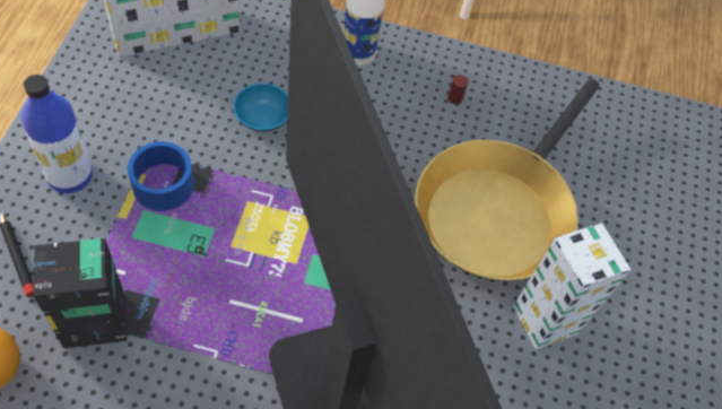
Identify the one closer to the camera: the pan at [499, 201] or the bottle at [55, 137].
The bottle

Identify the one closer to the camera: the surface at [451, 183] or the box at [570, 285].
The box at [570, 285]

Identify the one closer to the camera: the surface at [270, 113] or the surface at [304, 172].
The surface at [304, 172]

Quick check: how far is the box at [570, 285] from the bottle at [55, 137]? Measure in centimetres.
69.2 centimeters

